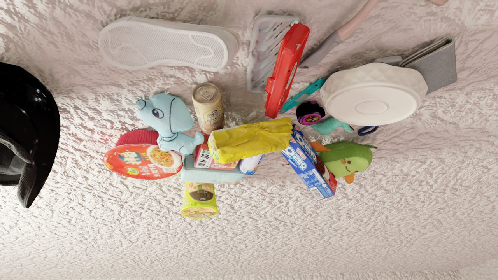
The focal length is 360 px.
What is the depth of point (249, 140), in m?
0.733
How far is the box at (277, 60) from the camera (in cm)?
65.2
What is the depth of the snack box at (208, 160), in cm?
93.1
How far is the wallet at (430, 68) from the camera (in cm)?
70.4
